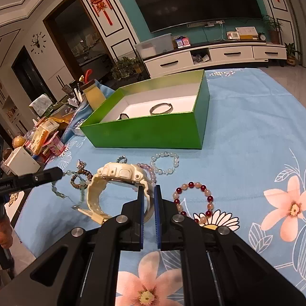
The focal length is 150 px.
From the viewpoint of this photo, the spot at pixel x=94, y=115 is 14.3in away.
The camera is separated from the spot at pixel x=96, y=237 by 2.6in.
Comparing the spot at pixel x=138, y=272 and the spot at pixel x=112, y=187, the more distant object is the spot at pixel x=112, y=187.
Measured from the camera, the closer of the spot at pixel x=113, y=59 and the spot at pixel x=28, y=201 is the spot at pixel x=28, y=201.
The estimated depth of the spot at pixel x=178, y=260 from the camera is 5.3in.
